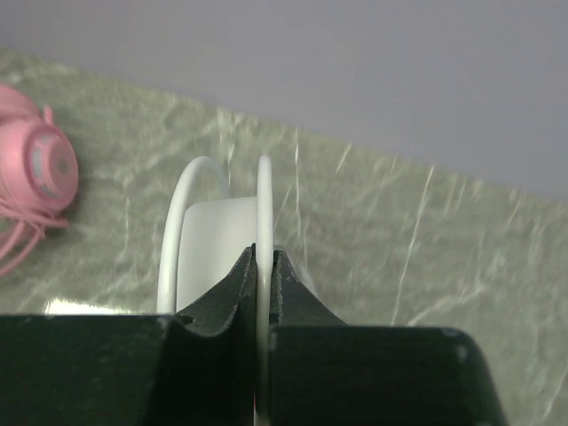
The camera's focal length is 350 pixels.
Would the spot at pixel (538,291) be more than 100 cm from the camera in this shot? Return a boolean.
False
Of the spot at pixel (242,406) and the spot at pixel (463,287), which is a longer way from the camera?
The spot at pixel (463,287).
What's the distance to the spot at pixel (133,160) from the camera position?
47.0 cm.
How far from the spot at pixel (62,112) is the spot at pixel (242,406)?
52.6 cm.
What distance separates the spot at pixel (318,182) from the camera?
52.6 cm.
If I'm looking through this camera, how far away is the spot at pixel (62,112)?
47.2 cm.
